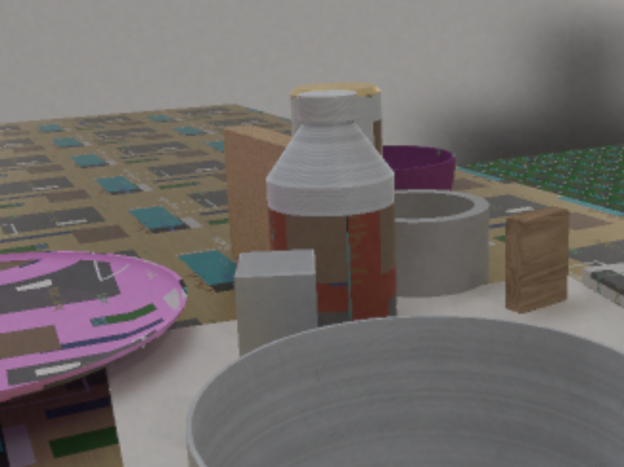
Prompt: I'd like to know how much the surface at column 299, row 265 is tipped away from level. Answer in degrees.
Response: 2 deg

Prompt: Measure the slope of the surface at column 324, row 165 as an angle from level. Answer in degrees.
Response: 54 deg

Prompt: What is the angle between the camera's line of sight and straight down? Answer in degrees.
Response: 75 deg

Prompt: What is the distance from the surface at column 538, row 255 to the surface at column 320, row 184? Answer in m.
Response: 0.160 m

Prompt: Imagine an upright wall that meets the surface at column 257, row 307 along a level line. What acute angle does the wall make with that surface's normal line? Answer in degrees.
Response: 90 deg

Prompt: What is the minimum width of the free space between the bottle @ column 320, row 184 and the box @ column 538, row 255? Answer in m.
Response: 0.080 m

